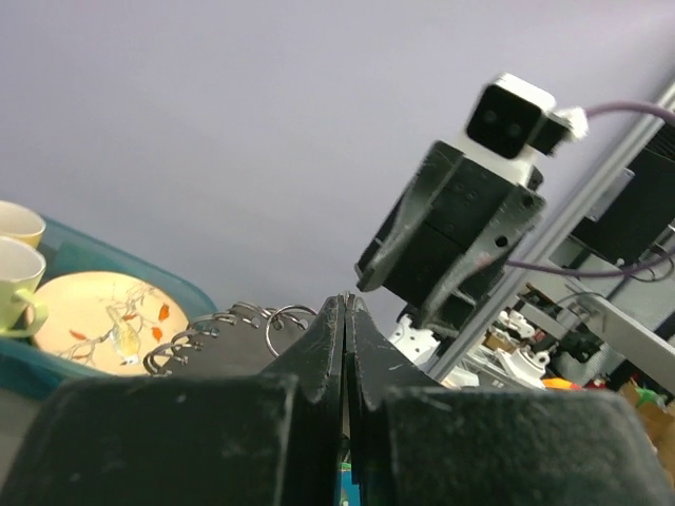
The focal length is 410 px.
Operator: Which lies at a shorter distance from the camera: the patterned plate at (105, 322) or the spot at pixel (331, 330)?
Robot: The spot at pixel (331, 330)
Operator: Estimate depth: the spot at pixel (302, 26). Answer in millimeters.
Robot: Roughly 605 mm
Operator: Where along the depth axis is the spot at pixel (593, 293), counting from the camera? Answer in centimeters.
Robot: Roughly 87.9 cm
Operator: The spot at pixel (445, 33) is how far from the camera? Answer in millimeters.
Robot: Roughly 611 mm
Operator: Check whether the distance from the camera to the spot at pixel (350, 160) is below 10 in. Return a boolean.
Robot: False
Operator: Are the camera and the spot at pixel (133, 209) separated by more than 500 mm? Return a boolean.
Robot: True
